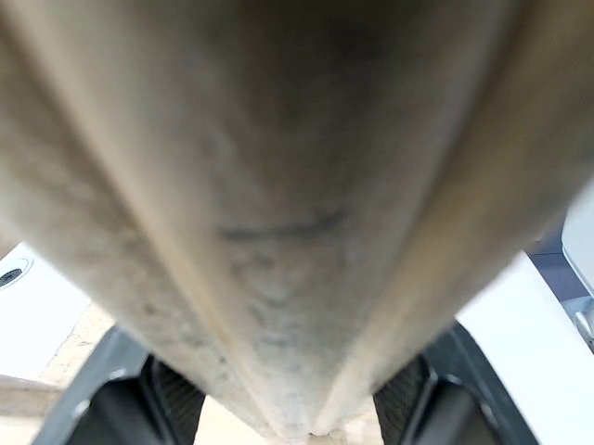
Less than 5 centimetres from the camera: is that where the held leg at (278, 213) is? Yes
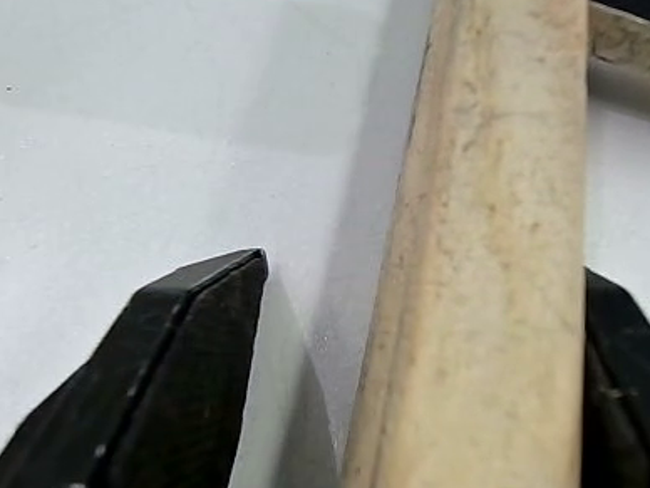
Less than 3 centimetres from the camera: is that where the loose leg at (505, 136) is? No
